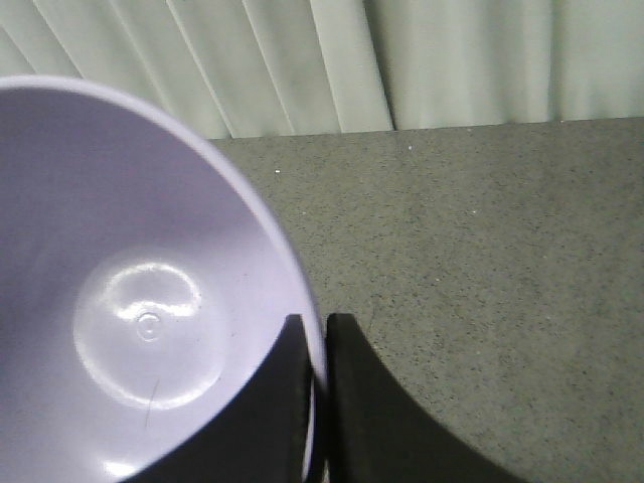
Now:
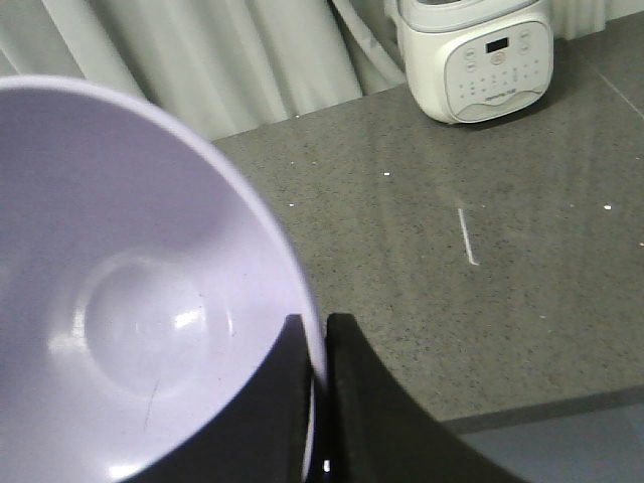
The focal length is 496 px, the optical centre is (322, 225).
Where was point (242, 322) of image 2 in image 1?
moved
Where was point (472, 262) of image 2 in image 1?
out of view
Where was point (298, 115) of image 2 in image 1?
[564, 119]
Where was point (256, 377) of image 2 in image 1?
on the gripper
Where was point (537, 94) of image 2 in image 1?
out of view
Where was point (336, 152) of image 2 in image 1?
[625, 193]
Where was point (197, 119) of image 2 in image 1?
[428, 97]
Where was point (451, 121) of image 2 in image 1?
out of view
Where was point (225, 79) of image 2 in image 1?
[484, 56]
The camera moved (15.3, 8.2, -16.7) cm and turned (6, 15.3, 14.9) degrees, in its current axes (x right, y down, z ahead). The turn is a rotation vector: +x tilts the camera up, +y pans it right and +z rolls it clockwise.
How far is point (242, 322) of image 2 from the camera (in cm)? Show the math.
In image 1: it moved, so can't triangulate
Depth ≈ 16.0 cm
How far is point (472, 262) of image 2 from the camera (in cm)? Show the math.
In image 1: out of view, so can't triangulate
Depth ≈ 58.9 cm
